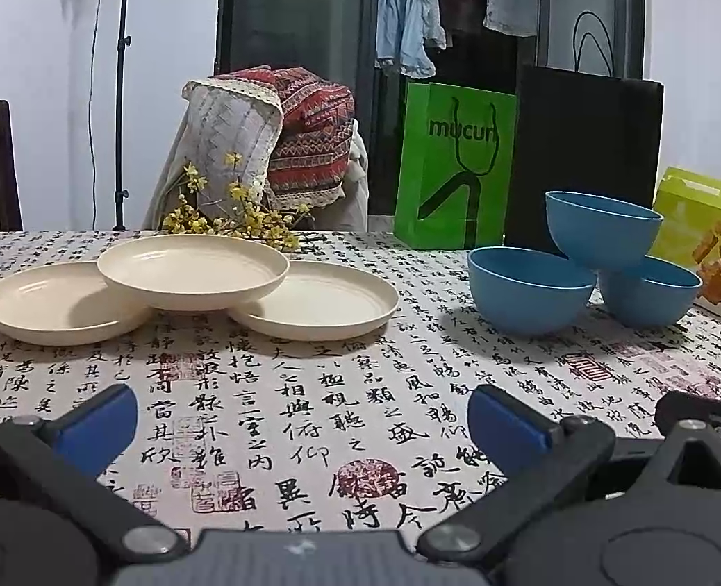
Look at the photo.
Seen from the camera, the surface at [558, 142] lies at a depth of 82 cm.
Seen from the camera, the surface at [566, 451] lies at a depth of 9 cm.
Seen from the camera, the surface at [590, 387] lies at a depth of 46 cm.
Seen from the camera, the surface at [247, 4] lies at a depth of 197 cm.
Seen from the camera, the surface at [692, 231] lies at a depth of 71 cm.
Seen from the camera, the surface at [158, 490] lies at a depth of 28 cm.
